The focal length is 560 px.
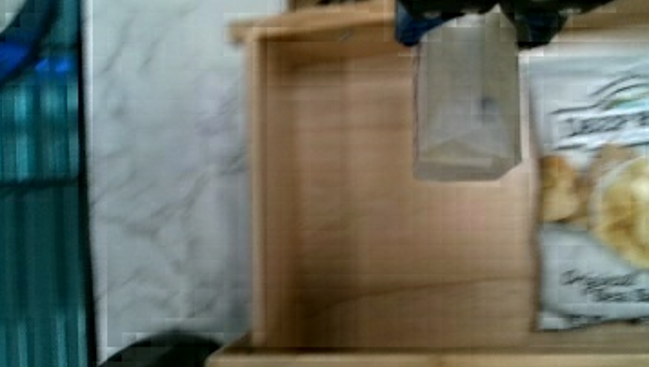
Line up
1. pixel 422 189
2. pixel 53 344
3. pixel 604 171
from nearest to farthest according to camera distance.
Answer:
1. pixel 604 171
2. pixel 422 189
3. pixel 53 344

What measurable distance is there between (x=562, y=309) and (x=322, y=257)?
0.178m

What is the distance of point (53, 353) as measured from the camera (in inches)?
21.02

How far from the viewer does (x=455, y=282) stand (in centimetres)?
41.3

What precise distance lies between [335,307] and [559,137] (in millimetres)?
207

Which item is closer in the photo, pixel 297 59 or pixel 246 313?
pixel 297 59

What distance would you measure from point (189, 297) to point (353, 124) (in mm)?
213

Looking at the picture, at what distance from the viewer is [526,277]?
1.312 ft

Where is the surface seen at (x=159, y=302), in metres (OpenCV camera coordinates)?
(-0.146, 0.106, 0.509)

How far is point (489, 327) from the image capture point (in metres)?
0.405

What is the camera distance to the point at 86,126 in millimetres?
531

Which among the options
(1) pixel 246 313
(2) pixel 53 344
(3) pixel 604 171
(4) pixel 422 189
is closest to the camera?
(3) pixel 604 171

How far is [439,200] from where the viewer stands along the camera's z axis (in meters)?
0.417

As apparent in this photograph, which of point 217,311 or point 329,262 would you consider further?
point 217,311

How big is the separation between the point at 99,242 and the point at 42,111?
136 millimetres

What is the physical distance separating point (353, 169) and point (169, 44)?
0.211 meters

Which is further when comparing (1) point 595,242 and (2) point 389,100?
(2) point 389,100

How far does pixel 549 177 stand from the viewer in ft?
1.218

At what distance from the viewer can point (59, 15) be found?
0.536 metres

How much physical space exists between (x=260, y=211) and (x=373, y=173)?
0.344 ft

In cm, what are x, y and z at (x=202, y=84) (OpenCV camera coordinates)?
(-10.7, -8.7, 50.1)

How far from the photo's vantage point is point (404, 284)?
423 millimetres

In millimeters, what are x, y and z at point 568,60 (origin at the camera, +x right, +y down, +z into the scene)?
(167, -84, 377)
